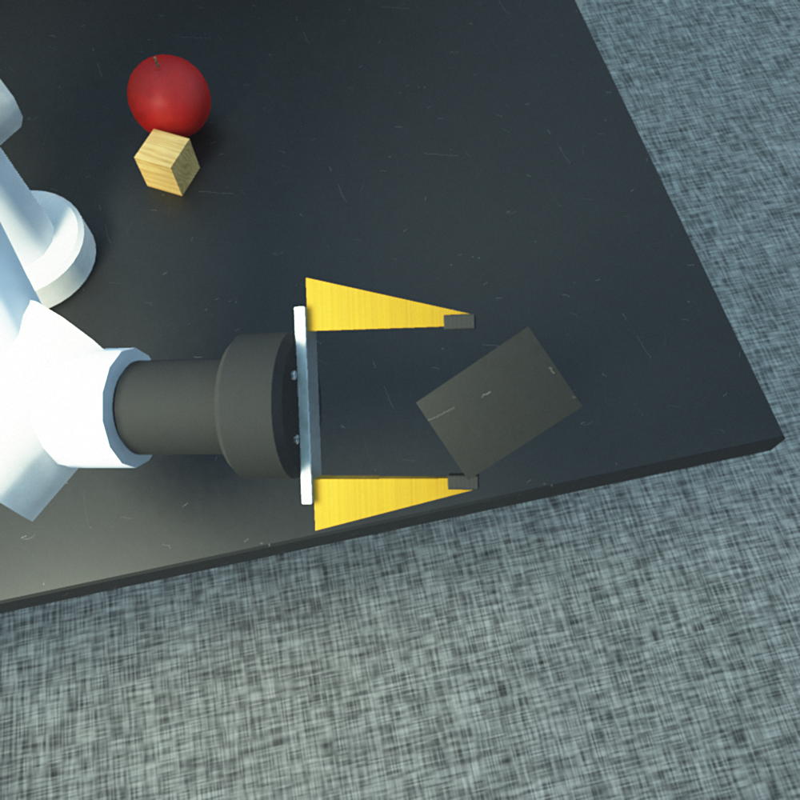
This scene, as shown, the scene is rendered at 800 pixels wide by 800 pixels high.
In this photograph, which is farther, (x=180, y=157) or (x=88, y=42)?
(x=88, y=42)

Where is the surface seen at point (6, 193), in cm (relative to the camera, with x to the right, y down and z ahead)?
(-30.6, -16.1, 56.1)

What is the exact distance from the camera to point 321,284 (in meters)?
0.382

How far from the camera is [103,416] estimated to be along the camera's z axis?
38.0 cm

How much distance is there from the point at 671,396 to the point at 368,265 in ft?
0.942

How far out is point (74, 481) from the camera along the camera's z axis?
0.570 metres

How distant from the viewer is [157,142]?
0.673m

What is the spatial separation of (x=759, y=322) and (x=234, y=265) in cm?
134.5

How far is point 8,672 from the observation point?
4.280 ft

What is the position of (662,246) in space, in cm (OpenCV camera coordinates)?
(24.1, -14.2, 66.3)

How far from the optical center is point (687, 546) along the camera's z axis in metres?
1.391

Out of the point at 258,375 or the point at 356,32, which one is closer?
the point at 258,375

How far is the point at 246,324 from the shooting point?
63.1 cm

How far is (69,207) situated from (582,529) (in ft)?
3.577

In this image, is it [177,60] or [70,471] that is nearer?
[70,471]

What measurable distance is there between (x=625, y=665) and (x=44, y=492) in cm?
116.2

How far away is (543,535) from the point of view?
1403 millimetres
